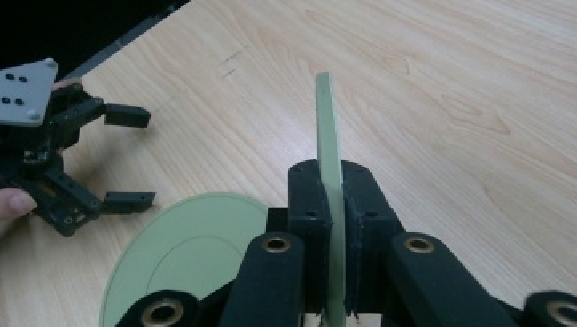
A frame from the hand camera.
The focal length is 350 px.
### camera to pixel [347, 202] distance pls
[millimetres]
About 88 millimetres from the camera.

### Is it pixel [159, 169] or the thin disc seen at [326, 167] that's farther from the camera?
The farther one is pixel [159, 169].

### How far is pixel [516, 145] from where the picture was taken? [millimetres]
Around 255 millimetres.

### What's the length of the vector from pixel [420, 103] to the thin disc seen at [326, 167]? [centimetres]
approx 23 centimetres

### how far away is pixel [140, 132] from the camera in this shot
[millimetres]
370 millimetres from the camera.

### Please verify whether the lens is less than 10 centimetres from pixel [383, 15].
no

